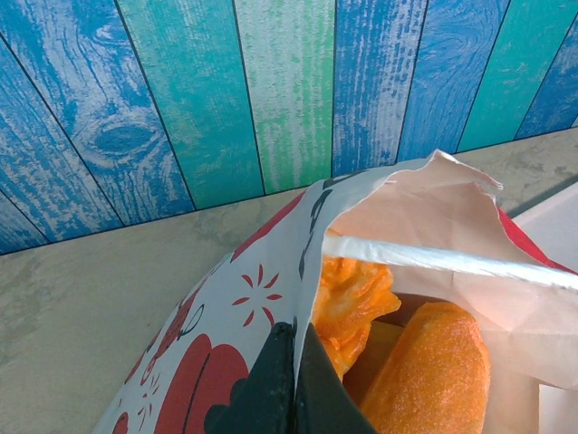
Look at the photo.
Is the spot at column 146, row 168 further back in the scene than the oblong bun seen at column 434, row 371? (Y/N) Y.
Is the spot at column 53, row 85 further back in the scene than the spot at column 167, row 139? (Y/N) N.
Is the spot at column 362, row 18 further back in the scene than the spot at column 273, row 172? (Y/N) N.
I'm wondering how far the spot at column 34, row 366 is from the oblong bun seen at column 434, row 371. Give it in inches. 14.8
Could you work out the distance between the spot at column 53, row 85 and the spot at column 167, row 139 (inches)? 4.4
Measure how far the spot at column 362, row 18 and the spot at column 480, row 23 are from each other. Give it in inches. 5.4
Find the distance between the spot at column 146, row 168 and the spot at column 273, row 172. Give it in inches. 6.0
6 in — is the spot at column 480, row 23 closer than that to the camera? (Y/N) N.
